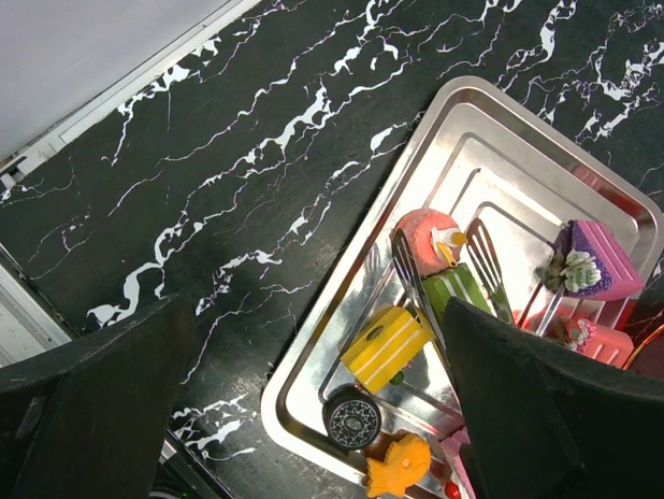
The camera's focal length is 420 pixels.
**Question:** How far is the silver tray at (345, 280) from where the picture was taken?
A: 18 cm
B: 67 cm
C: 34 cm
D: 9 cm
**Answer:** C: 34 cm

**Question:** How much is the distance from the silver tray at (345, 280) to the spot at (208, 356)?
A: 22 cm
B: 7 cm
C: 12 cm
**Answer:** C: 12 cm

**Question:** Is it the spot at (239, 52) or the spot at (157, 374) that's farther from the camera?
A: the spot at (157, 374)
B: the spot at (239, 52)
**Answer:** B: the spot at (239, 52)

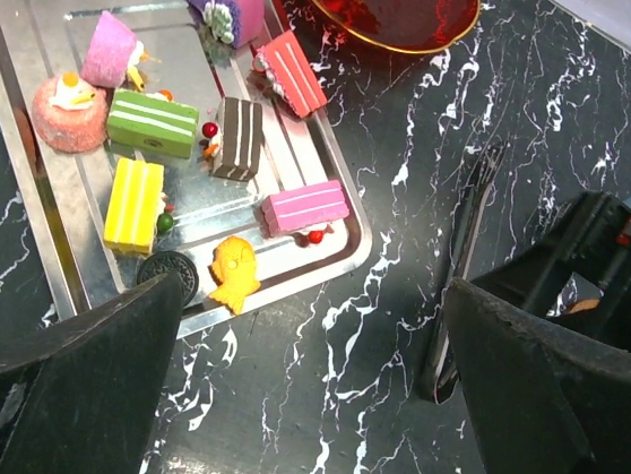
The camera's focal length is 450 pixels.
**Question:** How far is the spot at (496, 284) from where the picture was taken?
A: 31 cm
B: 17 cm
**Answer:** A: 31 cm

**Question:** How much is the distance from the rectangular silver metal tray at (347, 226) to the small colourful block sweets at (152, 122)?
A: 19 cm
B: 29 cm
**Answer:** A: 19 cm

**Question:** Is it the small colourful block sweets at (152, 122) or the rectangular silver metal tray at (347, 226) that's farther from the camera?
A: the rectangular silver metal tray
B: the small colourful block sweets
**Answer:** A: the rectangular silver metal tray

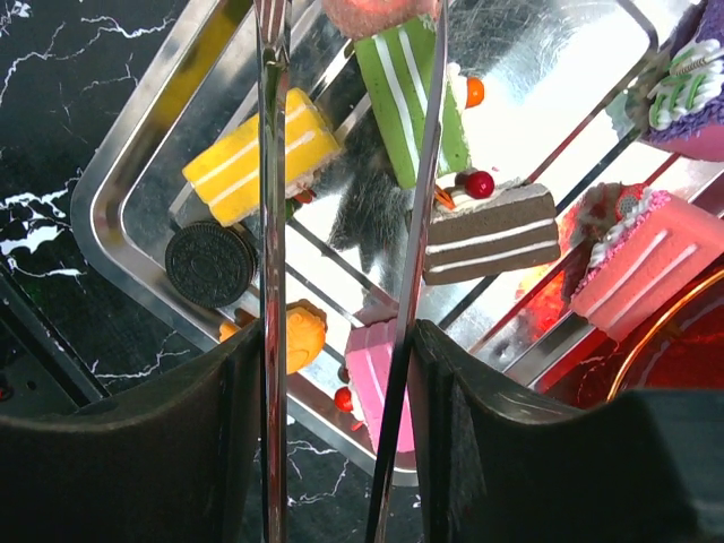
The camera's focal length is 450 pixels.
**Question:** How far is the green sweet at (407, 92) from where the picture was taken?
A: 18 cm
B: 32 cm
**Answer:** A: 18 cm

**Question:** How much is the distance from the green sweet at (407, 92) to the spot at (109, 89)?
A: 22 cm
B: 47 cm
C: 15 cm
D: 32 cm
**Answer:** C: 15 cm

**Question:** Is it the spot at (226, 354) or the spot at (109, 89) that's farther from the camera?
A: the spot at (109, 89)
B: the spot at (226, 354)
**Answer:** A: the spot at (109, 89)

